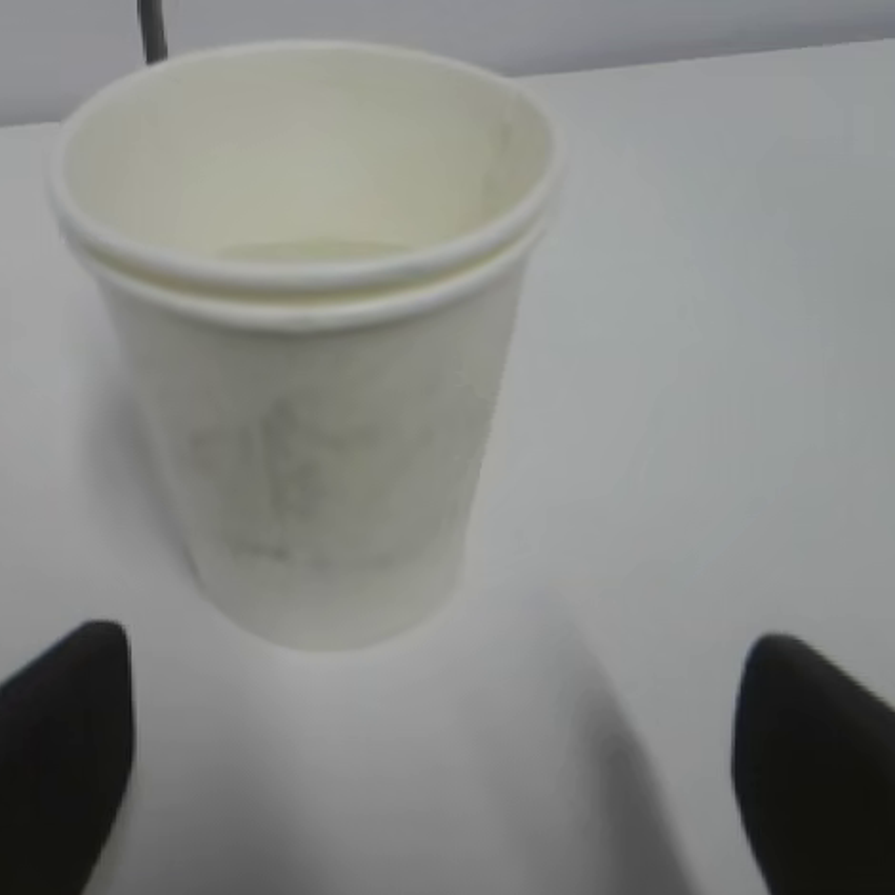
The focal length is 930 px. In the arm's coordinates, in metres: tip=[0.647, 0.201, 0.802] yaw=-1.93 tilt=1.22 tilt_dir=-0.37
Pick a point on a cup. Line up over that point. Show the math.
Cup: pixel (315, 381)
Where the gripper would land: (434, 801)
Gap right in the image ≈ -0.017 m
Gap up in the image ≈ 0.018 m
Image right, in the arm's axes = (cos(yaw), sin(yaw)) = (cos(-1.93), sin(-1.93)) = (-0.352, -0.936)
Image up, in the arm's axes = (-sin(yaw), cos(yaw)) = (0.936, -0.352)
Move = gap right · image right + gap up · image up = -0.017 · (-0.352, -0.936) + 0.018 · (0.936, -0.352) = (0.023, 0.010) m
Goal = tip + move = (0.647, 0.201) + (0.023, 0.010) = (0.670, 0.211) m
Length of the move = √(0.023² + 0.010²) = 0.025 m
Lined up before the move (within 0.02 m)? 0.025 ≥ 0.02, so no
